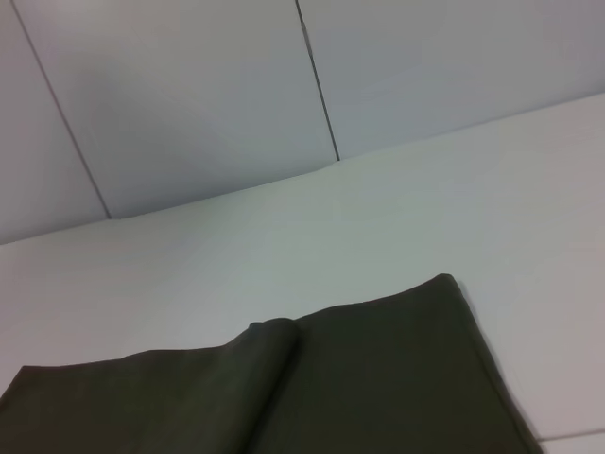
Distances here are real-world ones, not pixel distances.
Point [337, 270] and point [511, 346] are 8.2in apart.
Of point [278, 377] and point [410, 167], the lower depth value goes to point [278, 377].
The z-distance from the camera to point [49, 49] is 33.1in.
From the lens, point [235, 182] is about 35.2in away.
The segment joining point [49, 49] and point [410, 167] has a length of 21.6in.
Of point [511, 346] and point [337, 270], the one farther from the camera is point [337, 270].
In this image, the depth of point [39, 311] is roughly 27.0in.
